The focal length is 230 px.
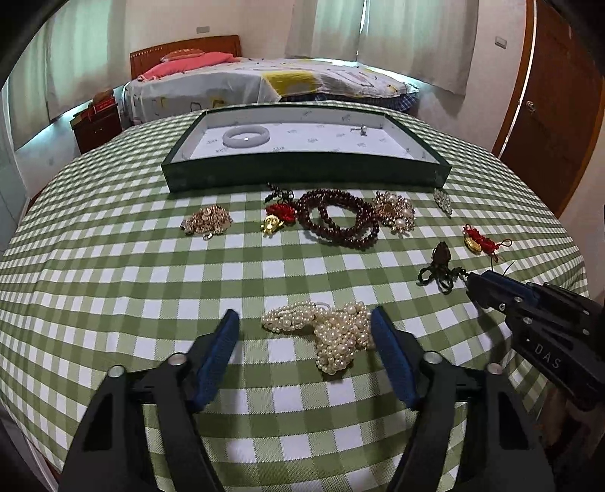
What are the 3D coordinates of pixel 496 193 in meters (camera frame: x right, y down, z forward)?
(0.328, -0.103, 0.289)

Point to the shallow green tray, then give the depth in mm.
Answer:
(303, 172), 220 mm

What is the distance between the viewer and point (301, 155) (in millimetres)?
203

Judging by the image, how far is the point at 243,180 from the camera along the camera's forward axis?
21.6 cm

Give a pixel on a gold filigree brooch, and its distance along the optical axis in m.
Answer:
(206, 222), 0.177 m

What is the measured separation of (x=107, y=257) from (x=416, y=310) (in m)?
0.25

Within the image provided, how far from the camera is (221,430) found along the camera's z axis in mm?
87

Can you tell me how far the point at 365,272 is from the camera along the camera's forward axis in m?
0.16

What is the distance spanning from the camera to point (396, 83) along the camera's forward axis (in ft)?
3.76

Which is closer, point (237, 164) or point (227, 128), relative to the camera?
point (237, 164)

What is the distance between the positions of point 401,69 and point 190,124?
1.64m

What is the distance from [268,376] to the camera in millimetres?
110

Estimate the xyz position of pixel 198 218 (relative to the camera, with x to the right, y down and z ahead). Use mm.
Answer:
(-90, -29, 178)

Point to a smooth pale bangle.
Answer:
(246, 136)

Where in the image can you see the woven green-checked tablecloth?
[114, 273]

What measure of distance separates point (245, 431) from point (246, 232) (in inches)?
5.50

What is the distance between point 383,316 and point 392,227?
0.363 ft

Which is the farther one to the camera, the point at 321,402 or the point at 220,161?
the point at 220,161

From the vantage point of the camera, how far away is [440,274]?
15.8 centimetres

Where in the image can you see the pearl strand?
(329, 333)

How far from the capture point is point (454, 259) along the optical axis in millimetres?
177

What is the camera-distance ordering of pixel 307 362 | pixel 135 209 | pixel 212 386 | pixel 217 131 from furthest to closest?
pixel 217 131, pixel 135 209, pixel 307 362, pixel 212 386
